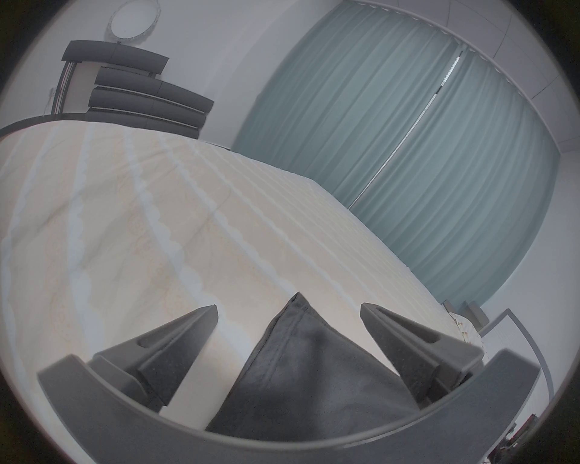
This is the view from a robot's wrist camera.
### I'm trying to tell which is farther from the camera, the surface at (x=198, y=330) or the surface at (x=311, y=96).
The surface at (x=311, y=96).

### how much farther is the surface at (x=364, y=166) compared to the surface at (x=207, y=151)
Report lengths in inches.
32.9 in.

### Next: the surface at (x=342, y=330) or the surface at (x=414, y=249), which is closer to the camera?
The surface at (x=342, y=330).

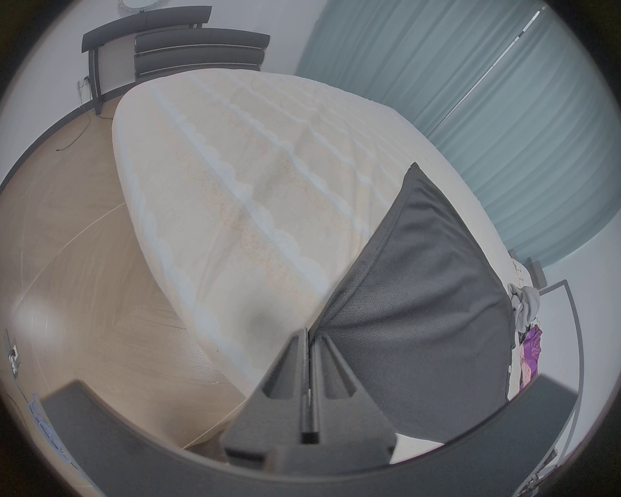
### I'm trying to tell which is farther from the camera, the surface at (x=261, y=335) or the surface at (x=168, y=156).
The surface at (x=168, y=156).

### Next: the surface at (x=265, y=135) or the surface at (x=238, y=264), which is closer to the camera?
The surface at (x=238, y=264).

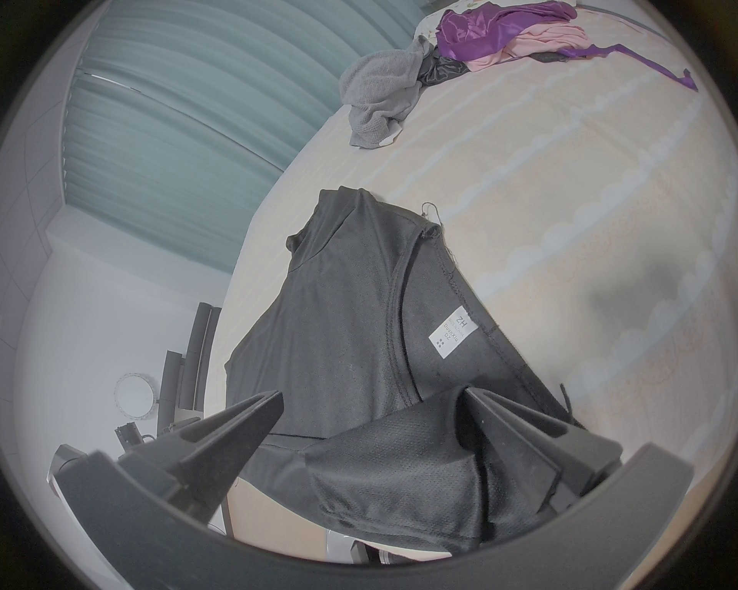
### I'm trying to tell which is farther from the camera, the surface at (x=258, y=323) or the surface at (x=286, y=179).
The surface at (x=286, y=179).

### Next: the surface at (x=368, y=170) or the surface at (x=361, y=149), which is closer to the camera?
The surface at (x=368, y=170).

